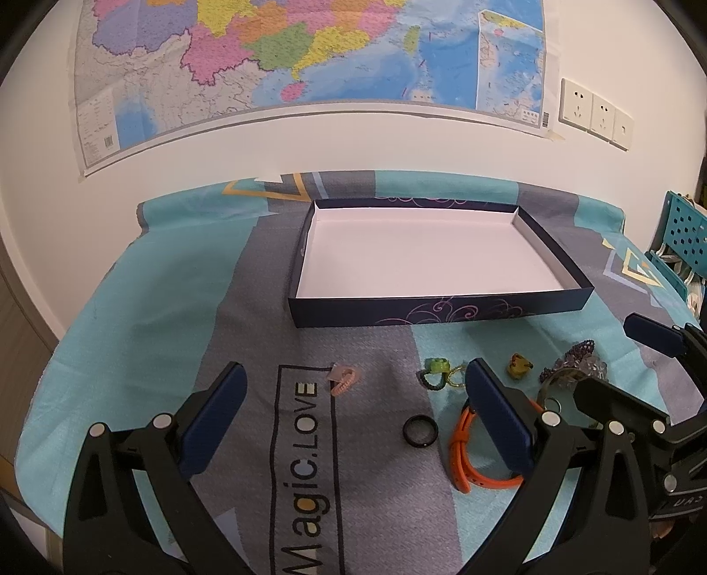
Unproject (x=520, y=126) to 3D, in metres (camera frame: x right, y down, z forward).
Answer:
(0.281, -0.270, 0.340)

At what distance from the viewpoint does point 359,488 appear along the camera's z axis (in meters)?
0.121

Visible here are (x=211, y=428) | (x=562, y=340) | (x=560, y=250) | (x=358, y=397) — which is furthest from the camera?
(x=560, y=250)

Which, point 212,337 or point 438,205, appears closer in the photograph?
point 212,337

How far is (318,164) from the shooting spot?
1.275ft

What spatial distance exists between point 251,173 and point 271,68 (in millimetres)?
174

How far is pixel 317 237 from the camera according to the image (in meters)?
0.320

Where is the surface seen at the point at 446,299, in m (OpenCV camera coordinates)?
(0.069, 0.011, 0.199)

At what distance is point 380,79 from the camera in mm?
308

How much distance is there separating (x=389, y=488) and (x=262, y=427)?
8.6 cm

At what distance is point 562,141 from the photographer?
34.4 centimetres

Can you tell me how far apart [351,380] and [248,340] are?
0.089m

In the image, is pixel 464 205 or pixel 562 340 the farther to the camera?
pixel 464 205

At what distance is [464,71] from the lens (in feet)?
0.956

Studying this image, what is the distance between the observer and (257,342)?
0.203 metres

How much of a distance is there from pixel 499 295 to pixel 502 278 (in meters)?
0.076

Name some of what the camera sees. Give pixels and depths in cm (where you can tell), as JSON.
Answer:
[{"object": "teal perforated rack", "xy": [685, 235]}, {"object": "black ring", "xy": [421, 430]}, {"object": "map", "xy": [287, 58], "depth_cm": 27.8}, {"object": "pink clip", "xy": [343, 381], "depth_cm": 18.0}, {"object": "dark blue shallow box", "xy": [442, 310], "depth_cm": 20.6}]

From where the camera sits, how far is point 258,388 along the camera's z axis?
17.1 cm
